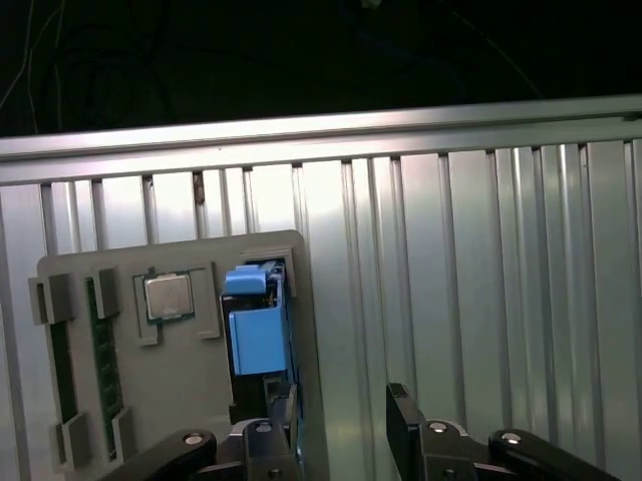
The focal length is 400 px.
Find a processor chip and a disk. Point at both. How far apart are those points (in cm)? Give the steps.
Processor chip: at (168, 295), depth ≈ 29.9 cm
Disk: at (259, 336), depth ≈ 16.0 cm
Difference across the image ≈ 9.1 cm
Depth difference = 29.9 − 16.0 = 13.9 cm
Total distance = √(difference across the image² + depth difference²) = √(9.1² + 13.9²) = 16.6 cm
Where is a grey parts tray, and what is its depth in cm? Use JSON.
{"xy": [182, 402], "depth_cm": 31.1}
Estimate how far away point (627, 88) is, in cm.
119.6
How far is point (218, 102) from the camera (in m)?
1.14
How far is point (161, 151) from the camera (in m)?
0.32
